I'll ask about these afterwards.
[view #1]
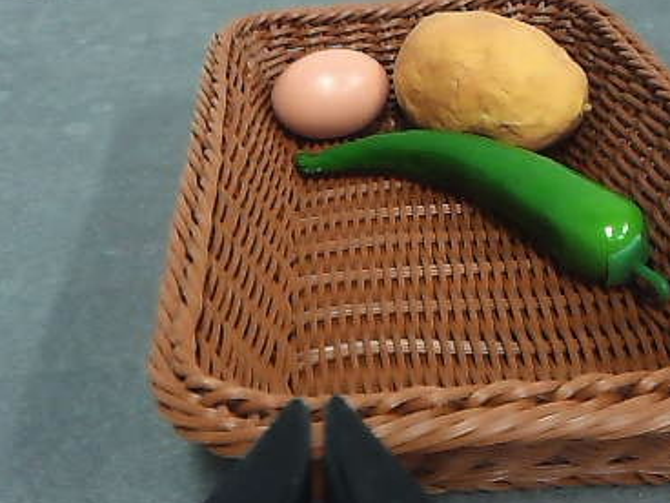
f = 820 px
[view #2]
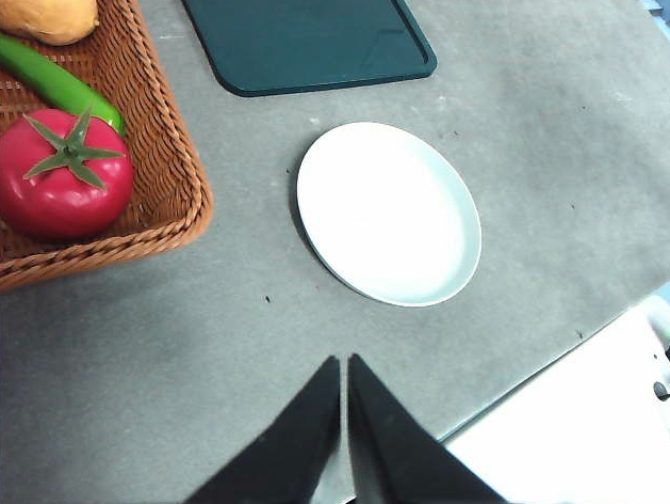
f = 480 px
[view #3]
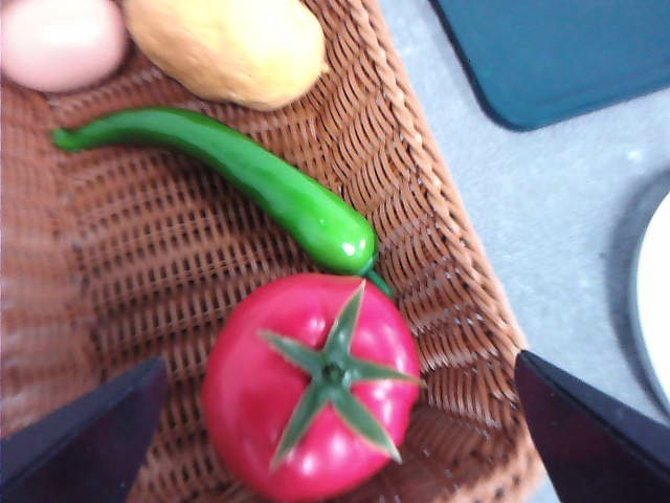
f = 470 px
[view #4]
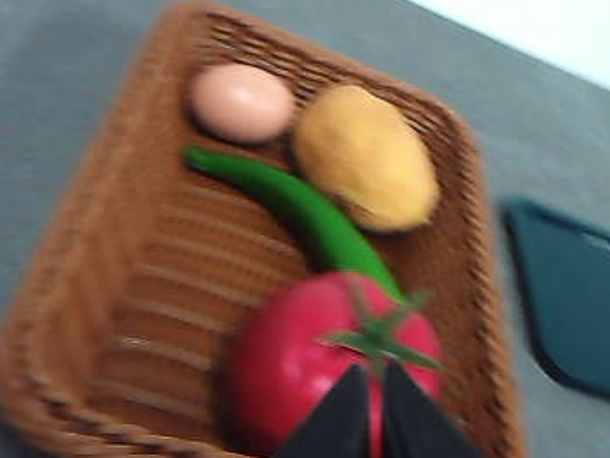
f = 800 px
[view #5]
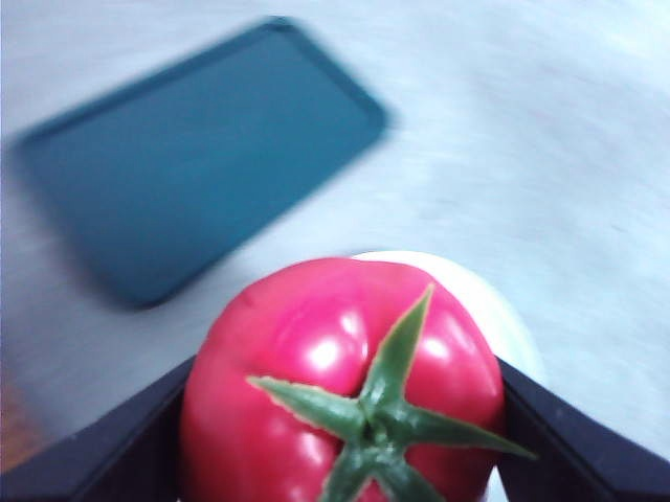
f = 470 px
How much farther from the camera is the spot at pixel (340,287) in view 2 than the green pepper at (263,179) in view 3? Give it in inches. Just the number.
7.6
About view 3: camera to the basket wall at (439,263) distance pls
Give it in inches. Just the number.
7.8
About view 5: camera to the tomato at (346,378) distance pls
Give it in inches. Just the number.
3.9
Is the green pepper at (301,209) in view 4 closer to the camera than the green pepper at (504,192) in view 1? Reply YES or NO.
NO
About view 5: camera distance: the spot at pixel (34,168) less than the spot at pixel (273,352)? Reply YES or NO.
NO
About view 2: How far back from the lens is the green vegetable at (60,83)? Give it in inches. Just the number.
13.2
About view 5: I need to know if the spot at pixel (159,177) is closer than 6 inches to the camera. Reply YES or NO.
NO
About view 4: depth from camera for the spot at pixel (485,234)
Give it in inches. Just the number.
16.0
